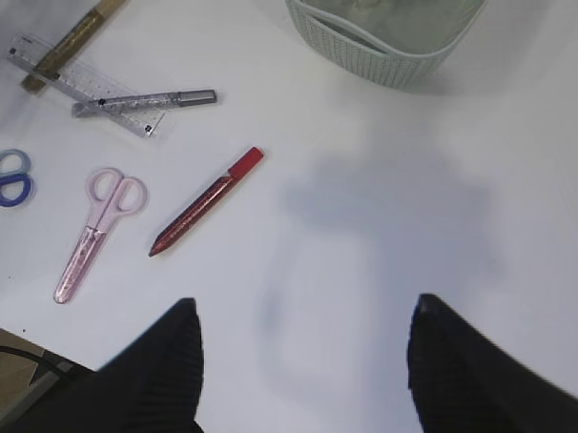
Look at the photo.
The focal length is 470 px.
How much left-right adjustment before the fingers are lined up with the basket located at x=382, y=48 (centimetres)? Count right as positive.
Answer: 6.2
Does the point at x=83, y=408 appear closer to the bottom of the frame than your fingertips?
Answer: yes
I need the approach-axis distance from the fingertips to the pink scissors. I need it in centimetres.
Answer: 27.4
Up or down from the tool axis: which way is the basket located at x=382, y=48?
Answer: up
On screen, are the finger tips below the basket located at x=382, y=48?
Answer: yes
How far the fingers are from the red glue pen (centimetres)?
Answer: 29.8
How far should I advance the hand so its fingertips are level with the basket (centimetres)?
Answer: 25.3
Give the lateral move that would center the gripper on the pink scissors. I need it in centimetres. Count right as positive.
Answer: -17.8
